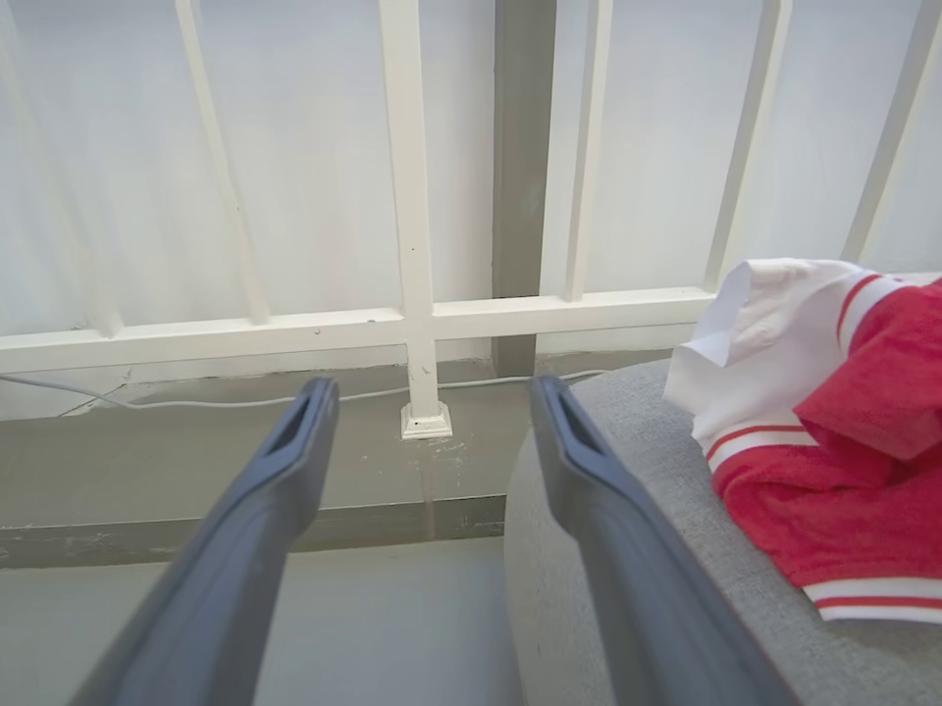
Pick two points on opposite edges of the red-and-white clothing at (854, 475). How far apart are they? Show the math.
Physical size ≈ 12.6 cm
Opposite edges: (854, 265), (854, 618)
Apparent size = 618 - 265 = 353 px
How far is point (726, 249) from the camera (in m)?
0.597
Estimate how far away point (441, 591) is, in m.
0.557
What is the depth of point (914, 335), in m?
0.137
